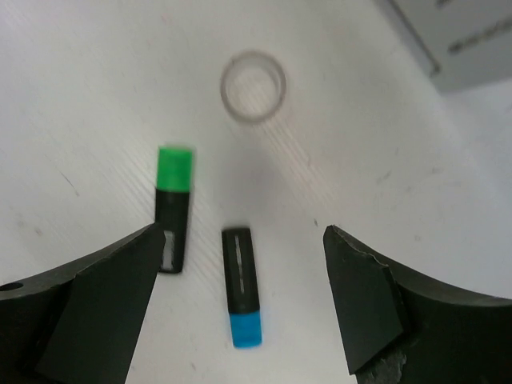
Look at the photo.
breadth of the blue cap at (246,326) - 0.025 m
the green highlighter at (174,159) breadth - 0.025 m
the blue-capped marker at (237,242) span across - 0.025 m
the green highlighter at (174,159) distance from viewpoint - 0.234 m
